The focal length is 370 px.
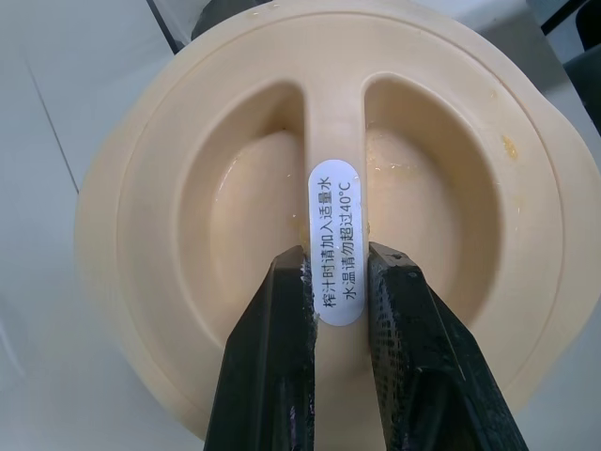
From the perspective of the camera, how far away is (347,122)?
0.321 ft

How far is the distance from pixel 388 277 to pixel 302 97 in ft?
0.18

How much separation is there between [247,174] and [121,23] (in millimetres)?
268

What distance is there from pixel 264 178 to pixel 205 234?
0.03 metres

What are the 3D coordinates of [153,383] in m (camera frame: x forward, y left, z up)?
(0.099, 0.038, -0.042)

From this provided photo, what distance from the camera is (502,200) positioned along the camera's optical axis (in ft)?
0.32

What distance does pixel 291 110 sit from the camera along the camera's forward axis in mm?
110

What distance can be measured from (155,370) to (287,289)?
1.97 inches

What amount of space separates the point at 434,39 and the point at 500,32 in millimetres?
209

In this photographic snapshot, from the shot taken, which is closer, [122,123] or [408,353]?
[408,353]

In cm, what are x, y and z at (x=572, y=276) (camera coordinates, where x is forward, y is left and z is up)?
(9.4, -7.1, -1.3)

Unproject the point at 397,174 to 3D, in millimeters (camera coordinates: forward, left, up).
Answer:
(112, -31, 16)

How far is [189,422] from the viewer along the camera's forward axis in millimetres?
97

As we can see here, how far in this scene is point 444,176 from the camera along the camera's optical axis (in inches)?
4.42

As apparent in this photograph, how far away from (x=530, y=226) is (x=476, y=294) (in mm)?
23

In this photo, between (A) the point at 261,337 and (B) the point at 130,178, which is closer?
(A) the point at 261,337

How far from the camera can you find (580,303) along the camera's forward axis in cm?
9.4

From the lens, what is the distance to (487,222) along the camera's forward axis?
0.333ft

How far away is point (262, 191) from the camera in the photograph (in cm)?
11.6

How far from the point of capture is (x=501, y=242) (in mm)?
98
